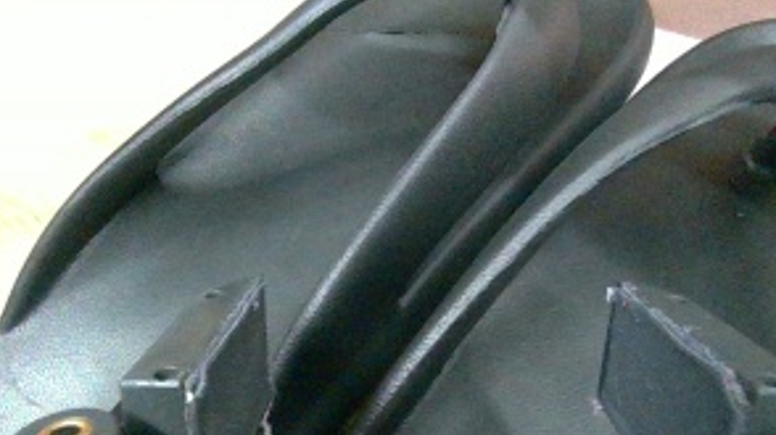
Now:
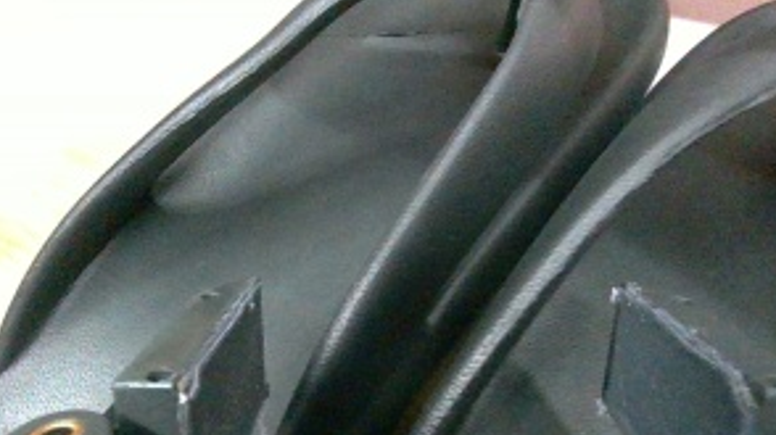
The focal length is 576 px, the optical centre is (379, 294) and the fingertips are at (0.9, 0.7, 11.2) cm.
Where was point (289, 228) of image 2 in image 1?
[281, 211]
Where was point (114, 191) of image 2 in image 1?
[122, 170]
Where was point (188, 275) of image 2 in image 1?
[186, 250]
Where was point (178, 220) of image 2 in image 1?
[179, 198]
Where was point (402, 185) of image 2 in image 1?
[390, 178]
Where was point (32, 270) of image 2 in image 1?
[44, 240]
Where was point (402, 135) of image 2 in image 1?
[394, 130]
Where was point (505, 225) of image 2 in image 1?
[478, 219]
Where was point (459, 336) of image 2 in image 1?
[423, 319]
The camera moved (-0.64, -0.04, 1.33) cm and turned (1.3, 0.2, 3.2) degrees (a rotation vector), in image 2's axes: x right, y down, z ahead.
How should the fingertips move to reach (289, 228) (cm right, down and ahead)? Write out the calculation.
Same point in image 1: (281, 211)
Lens distortion: small, but the shift is too small to rely on once the turn is undone
Depth ≈ 18.1 cm
Right of the camera = (x − centre x) × depth / focal length = (289 − 379) × 18.1 / 576 = -2.8 cm
Down from the camera = (y − centre y) × depth / focal length = (228 − 294) × 18.1 / 576 = -2.1 cm
From the fingertips = (right, down, depth) − fingertips = (-2.8, -2.1, 18.1) − (0.9, 0.7, 11.2) = (-3.7, -2.8, 6.9) cm
Between the fingers? no
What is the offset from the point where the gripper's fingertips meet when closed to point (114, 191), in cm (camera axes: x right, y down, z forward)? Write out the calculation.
Same point in image 1: (122, 170)
Lens distortion: small
Corrected for the turn = (122, 170) rotated by (-1.3, -0.2, -3.2) degrees = (115, 198)
Shift in y = 198 − 191 = 7 px, too small to triangulate
Depth ≈ 17.5 cm
Right of the camera = (x − centre x) × depth / focal length = (114 − 379) × 17.5 / 576 = -8.1 cm
Down from the camera = (y − centre y) × depth / focal length = (191 − 294) × 17.5 / 576 = -3.1 cm
From the fingertips = (right, down, depth) − fingertips = (-8.1, -3.1, 17.5) − (0.9, 0.7, 11.2) = (-9.0, -3.8, 6.3) cm
Between the fingers? no
